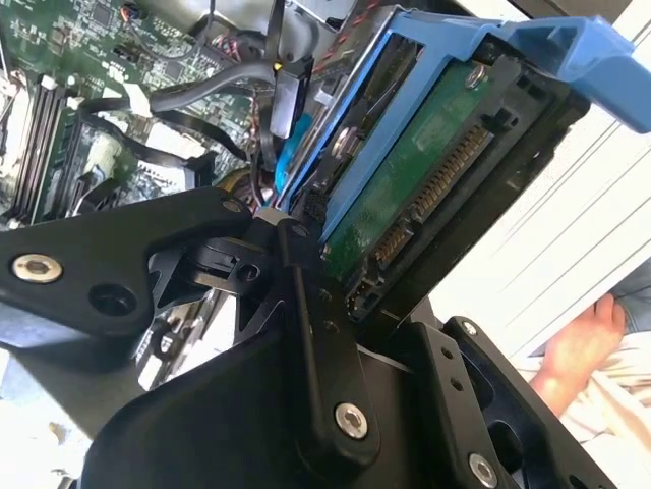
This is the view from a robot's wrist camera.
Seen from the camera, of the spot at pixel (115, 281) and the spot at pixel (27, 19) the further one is the spot at pixel (27, 19).
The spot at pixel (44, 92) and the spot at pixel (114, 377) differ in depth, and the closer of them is the spot at pixel (114, 377).
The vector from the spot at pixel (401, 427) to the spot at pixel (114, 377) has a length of 0.05 meters.
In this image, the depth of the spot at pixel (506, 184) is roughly 0.09 meters.
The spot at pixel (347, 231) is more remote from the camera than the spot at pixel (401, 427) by 0.04 meters.
